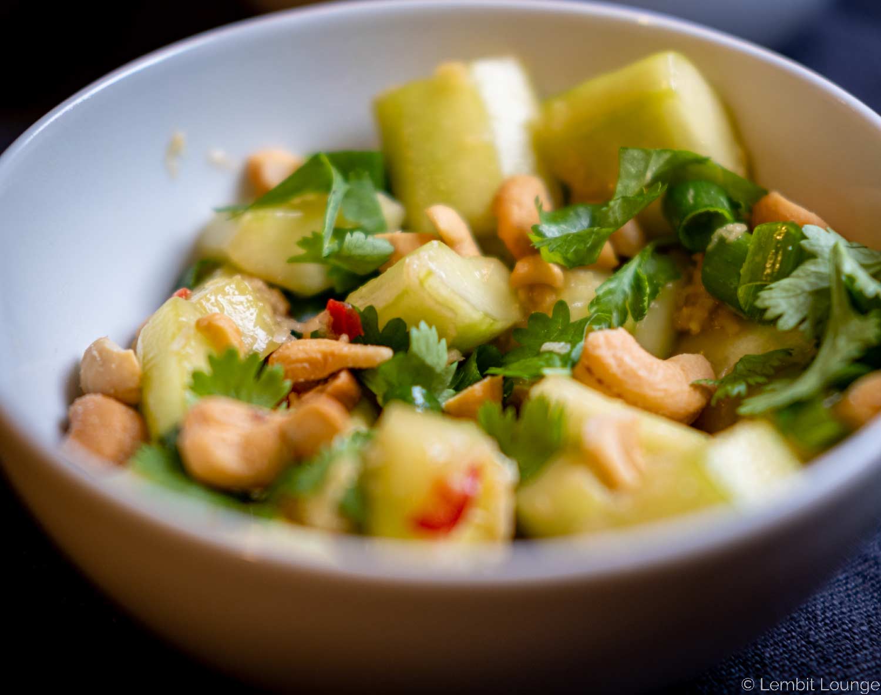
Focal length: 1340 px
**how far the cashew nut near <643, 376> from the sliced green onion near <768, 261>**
~3.7 cm

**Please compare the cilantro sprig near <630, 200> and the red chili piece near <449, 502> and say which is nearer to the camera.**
Closer: the red chili piece

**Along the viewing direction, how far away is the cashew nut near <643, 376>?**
That's 22.5 cm.

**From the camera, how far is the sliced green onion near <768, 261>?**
It's roughly 24.3 cm from the lens.

